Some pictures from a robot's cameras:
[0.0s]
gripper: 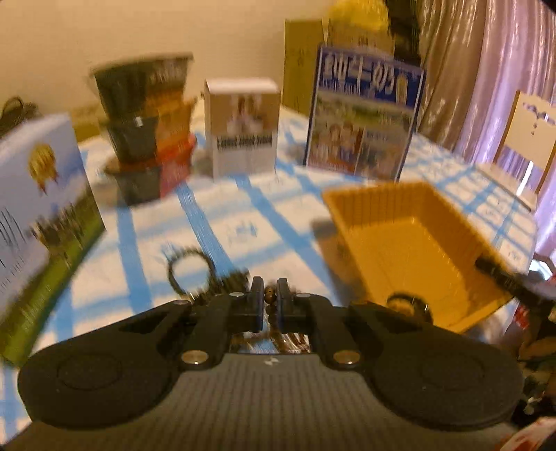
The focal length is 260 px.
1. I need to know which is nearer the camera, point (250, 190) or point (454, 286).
Point (454, 286) is the nearer one.
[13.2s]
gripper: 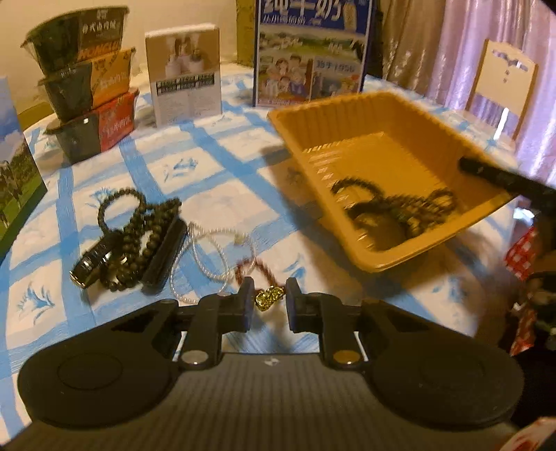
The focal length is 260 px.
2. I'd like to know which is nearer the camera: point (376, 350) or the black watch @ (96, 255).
Looks like point (376, 350).
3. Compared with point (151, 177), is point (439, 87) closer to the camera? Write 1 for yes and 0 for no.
0
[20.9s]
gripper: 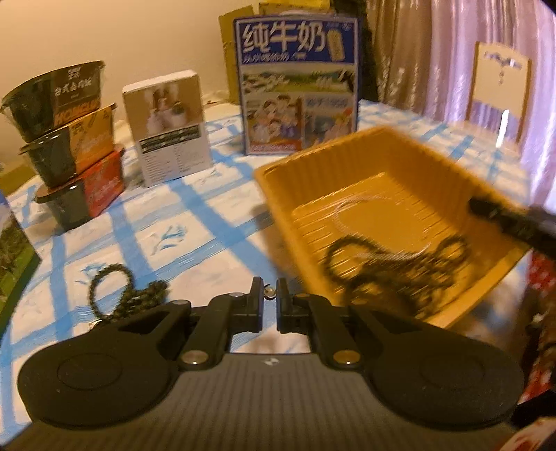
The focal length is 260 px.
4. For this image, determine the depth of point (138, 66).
90.9 centimeters.
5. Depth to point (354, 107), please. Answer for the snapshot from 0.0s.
It's 47.3 centimeters away.
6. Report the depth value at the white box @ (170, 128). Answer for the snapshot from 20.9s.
I'd say 40.0 centimeters.
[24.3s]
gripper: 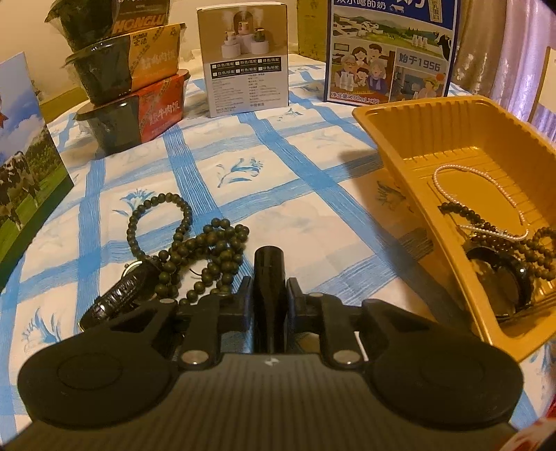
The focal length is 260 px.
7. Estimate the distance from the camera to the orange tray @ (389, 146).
The orange tray @ (389, 146) sits about 19.4 centimeters away.
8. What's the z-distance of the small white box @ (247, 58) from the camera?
33.4 centimeters from the camera.
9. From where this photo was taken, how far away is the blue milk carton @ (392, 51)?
Depth: 32.7 centimeters.
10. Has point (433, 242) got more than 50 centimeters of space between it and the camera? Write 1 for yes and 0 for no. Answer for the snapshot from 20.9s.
0
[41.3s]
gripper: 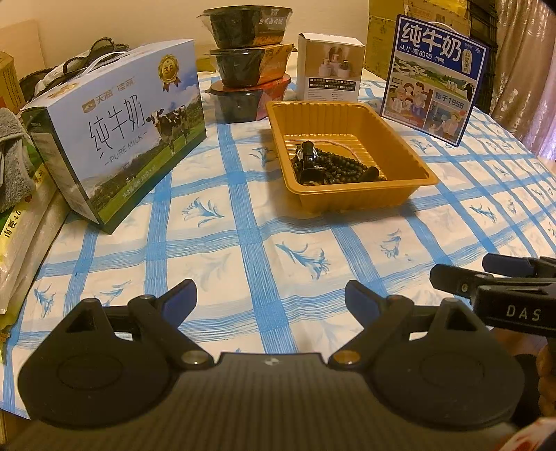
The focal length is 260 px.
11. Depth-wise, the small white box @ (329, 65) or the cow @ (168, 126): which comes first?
The cow is closer to the camera.
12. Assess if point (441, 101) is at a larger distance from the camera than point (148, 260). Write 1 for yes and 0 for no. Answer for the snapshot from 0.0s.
1
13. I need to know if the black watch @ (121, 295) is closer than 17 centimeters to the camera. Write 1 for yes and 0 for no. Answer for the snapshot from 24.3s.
1
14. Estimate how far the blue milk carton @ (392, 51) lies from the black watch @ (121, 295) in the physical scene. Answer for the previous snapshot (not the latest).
Roughly 47.7 centimeters.
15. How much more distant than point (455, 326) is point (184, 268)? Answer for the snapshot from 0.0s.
My estimate is 13.6 centimeters.
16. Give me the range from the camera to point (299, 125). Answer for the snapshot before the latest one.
Roughly 34.7 centimeters from the viewpoint.
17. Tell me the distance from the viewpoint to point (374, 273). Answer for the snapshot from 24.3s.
Somewhere near 17.4 centimeters.
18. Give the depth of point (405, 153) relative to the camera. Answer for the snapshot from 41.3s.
Roughly 35.2 centimeters.
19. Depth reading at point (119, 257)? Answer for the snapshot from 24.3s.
Approximately 18.8 centimeters.
